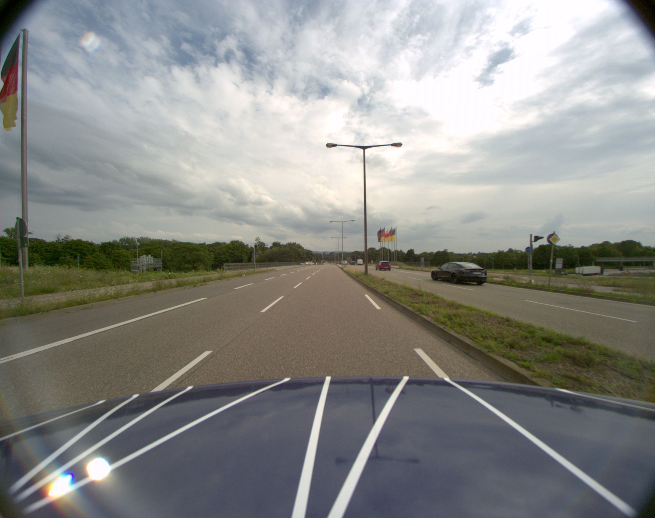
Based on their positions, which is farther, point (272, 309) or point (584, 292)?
point (584, 292)

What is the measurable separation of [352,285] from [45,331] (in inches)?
484

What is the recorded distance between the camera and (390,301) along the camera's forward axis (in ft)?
25.7

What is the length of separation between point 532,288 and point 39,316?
21261 millimetres

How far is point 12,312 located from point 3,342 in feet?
9.30

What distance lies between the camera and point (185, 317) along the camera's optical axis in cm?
723

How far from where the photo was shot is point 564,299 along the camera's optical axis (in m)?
9.87

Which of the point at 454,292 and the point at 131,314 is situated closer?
the point at 131,314

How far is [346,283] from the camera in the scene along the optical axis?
15.6 metres

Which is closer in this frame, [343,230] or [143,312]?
[143,312]

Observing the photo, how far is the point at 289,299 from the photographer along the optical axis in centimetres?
988

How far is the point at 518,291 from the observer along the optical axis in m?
12.2

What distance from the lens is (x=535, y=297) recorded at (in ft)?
33.0

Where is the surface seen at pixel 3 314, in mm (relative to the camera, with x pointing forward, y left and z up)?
(6883, 9719, -1590)

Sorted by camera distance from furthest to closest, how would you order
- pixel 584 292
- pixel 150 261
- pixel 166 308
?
pixel 150 261 > pixel 584 292 > pixel 166 308

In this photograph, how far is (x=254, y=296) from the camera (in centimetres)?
1110

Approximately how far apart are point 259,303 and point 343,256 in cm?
4347

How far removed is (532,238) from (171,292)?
23.5m

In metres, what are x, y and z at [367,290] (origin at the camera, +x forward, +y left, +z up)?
(11.72, -1.97, -1.46)

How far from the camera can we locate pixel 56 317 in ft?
25.1

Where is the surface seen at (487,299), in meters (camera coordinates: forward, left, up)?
(9.35, -6.44, -1.55)

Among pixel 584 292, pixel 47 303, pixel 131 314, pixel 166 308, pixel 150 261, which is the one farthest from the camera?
pixel 150 261

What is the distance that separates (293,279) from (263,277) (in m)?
4.97
